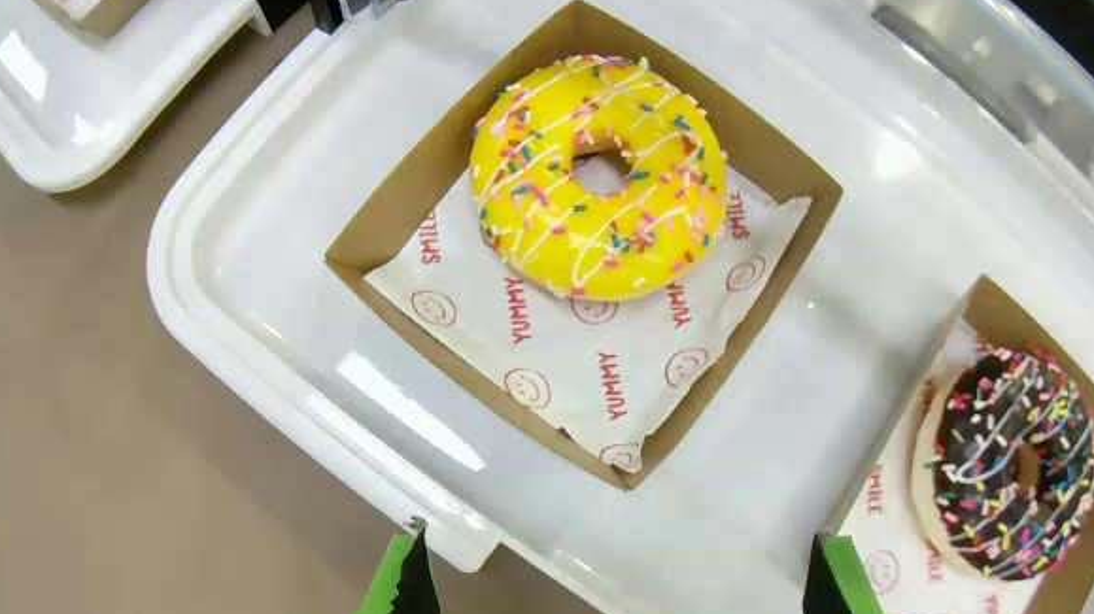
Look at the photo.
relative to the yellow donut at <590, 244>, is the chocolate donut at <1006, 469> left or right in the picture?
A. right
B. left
A
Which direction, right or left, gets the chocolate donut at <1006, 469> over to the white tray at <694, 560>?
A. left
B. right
A
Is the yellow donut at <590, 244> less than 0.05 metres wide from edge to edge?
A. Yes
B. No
B
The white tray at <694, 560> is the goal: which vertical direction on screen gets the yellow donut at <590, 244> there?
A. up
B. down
B
